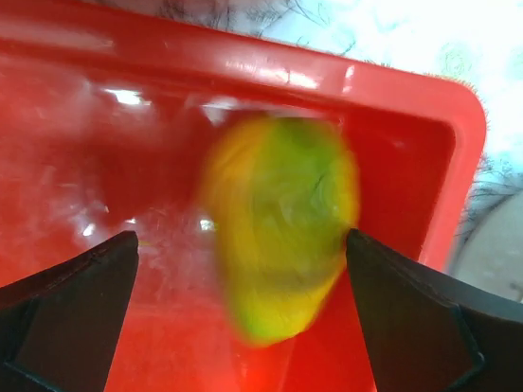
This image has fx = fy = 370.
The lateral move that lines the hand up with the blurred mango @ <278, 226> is 1.3 cm right.
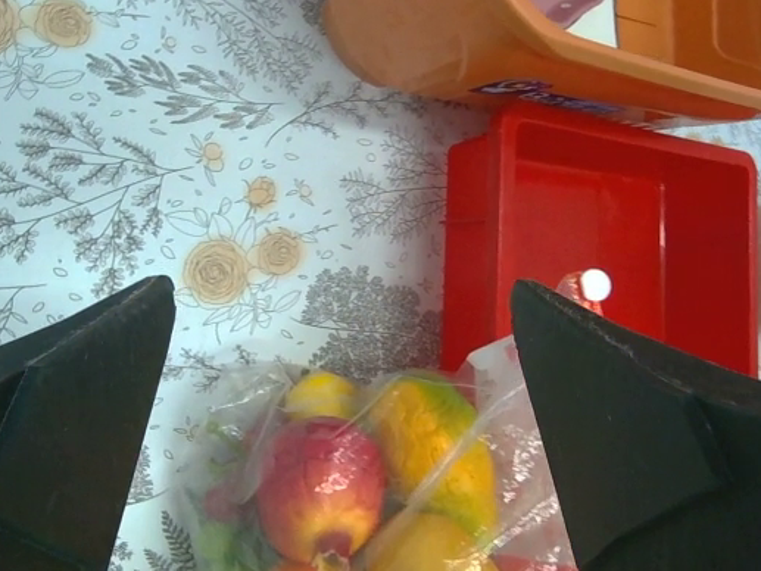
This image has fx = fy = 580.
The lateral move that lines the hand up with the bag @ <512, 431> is 8.8 cm right.
